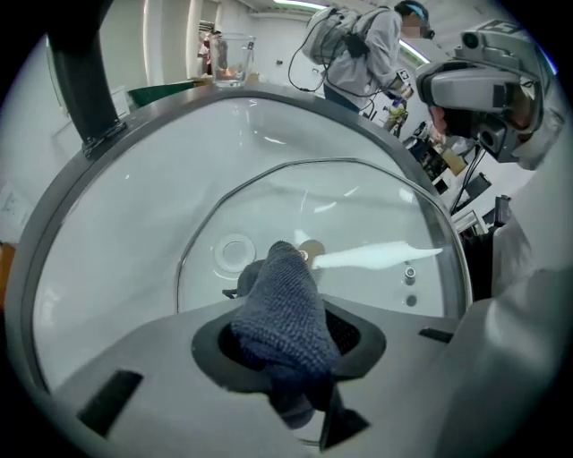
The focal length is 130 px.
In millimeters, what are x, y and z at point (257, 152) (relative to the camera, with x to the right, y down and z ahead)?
(-51, -141, 227)

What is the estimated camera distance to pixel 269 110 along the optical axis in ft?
0.62

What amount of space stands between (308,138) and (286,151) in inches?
1.83

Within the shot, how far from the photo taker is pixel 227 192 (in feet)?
0.64

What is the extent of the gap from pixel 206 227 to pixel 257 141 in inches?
6.98

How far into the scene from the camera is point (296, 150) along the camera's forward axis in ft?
0.76

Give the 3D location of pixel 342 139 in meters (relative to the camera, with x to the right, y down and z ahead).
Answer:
(0.100, -0.158, 0.201)

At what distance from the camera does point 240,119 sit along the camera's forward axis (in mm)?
181

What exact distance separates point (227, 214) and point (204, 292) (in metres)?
0.11

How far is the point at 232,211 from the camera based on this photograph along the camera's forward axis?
0.630 feet

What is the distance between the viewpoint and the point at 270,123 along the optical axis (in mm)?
205

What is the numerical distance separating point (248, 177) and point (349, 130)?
196mm

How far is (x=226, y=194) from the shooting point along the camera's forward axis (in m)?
0.20

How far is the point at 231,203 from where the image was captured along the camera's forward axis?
196 mm
